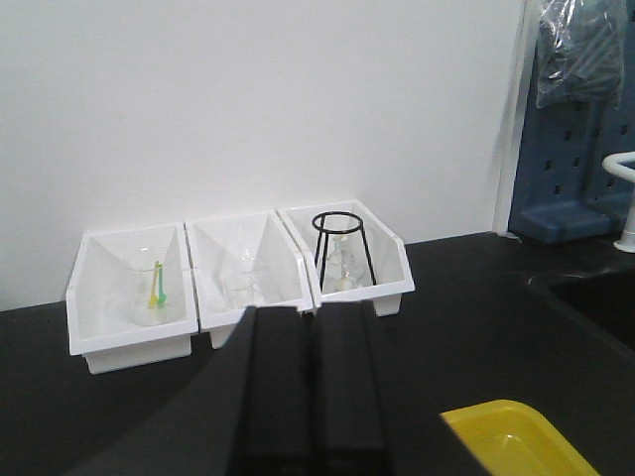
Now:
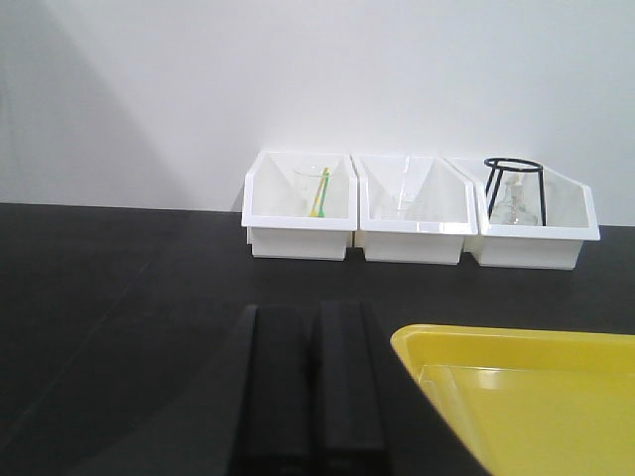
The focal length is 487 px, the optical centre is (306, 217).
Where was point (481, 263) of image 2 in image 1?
hidden
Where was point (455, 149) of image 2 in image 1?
[287, 200]
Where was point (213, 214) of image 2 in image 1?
[41, 310]
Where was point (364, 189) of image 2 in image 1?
[199, 284]
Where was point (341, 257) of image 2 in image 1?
[188, 352]
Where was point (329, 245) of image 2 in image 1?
[173, 346]
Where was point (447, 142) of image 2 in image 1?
[278, 195]
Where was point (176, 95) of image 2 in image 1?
out of view
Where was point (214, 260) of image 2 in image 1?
[47, 391]
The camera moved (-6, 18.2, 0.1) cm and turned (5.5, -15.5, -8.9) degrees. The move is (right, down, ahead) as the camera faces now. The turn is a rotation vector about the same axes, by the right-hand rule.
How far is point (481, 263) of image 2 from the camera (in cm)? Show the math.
In image 1: hidden, so can't triangulate
Depth by eye ≈ 68.1 cm
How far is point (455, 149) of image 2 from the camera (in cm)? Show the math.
In image 1: (287, 200)
Lens distortion: small
With the camera's turn undone = (287, 200) rotated by (-5.5, 15.5, 8.9) degrees = (420, 255)
Shift in y = 255 - 149 = 106 px
Pixels from centre = 255 - 217 = 38 px
Depth = (focal length × move down - pixels from centre × move ahead) / shift = (487 × 18.2 - 38 × 0.1) / 106 = (8863.4 - 3.8) / 106 = 8859.6 / 106 = 83.6 cm
